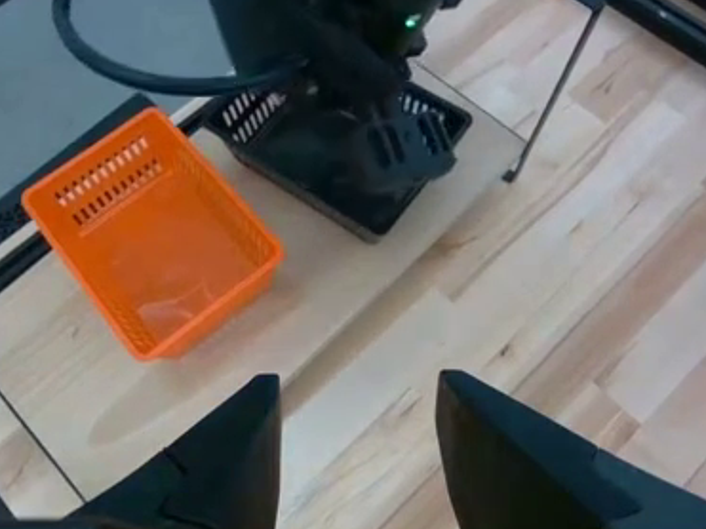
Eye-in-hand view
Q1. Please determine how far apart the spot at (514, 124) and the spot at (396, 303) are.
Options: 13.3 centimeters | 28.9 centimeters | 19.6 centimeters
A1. 19.6 centimeters

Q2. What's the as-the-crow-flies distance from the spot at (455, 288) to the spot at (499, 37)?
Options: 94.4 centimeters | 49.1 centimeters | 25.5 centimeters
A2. 25.5 centimeters

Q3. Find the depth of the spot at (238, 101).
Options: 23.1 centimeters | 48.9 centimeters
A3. 48.9 centimeters

